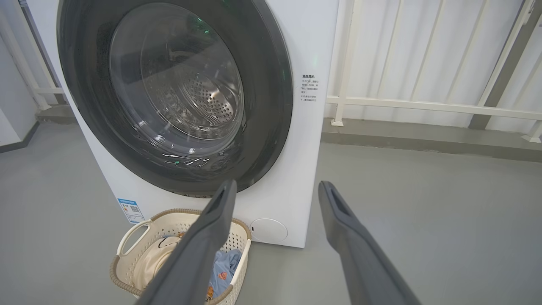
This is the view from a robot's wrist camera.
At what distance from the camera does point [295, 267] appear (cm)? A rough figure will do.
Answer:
About 55 centimetres.
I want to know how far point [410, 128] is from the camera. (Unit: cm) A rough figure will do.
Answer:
I'd estimate 120 centimetres.
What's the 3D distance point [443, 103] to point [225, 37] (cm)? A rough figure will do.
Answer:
Roughly 124 centimetres in a straight line.
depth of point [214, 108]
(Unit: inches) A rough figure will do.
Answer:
18 inches, roughly.
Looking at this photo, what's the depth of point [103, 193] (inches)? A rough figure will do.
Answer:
Looks like 32 inches.
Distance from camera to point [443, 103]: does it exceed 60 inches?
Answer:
no
